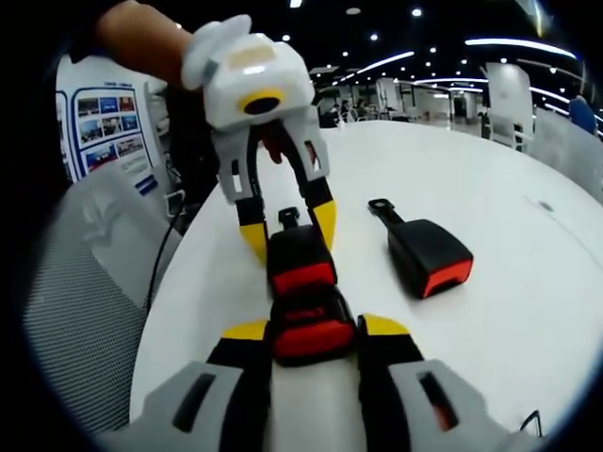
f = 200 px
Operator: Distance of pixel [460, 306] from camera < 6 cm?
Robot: No.
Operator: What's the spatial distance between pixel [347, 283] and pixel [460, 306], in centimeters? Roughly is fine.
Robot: Approximately 10 cm.
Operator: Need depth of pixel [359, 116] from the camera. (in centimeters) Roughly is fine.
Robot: It's about 493 cm away.
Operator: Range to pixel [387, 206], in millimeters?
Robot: The camera is 230 mm from pixel [387, 206].
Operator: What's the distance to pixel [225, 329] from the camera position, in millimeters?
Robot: Pixel [225, 329] sits about 134 mm away.
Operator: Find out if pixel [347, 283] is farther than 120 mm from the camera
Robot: Yes.
